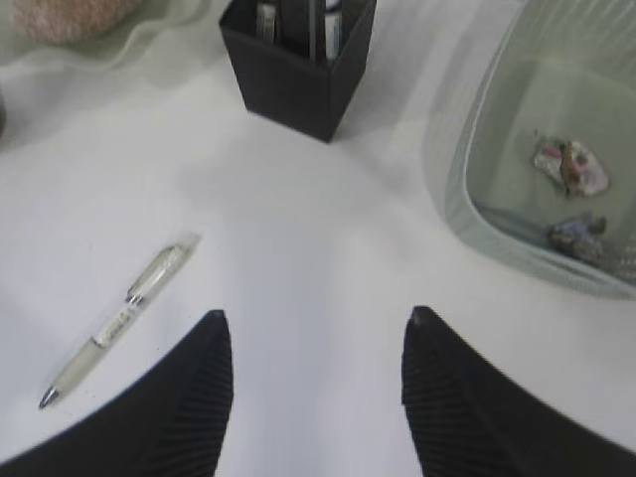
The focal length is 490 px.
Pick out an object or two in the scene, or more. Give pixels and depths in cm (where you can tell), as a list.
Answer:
- pen [120,322]: 33.2 cm
- basket [467,190]

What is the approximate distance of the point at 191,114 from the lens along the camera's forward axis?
38.0cm

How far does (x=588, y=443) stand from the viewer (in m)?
0.07

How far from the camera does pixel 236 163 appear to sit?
37.0cm

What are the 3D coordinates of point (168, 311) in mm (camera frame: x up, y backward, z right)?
(-64, -342, -106)

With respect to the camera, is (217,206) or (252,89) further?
(217,206)

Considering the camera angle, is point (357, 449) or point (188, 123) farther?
point (188, 123)

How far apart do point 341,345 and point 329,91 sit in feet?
0.56

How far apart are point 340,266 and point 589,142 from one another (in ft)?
0.69

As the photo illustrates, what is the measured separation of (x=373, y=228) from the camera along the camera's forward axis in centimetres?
35.7

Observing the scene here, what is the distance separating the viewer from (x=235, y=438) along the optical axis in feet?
1.06

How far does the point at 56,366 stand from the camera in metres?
0.34

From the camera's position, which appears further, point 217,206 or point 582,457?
point 217,206

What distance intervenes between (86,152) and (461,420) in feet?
1.20

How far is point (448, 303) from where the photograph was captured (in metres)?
0.34

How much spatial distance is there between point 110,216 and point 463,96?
283 mm

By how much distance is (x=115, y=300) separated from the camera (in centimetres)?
34.5

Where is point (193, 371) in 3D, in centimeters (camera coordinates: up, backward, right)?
(-2.7, -8.7, -2.2)
